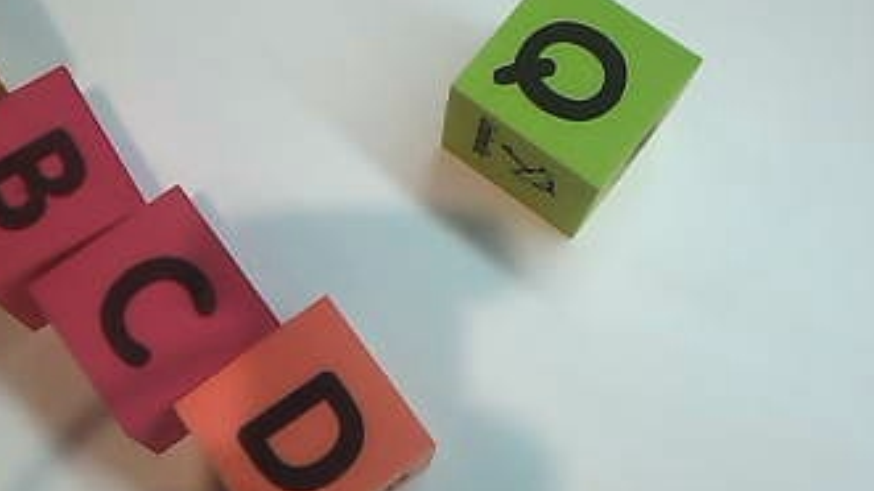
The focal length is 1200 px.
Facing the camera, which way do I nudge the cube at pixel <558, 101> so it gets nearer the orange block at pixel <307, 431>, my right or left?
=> Right
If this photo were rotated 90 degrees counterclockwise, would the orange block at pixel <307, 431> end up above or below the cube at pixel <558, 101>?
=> Below
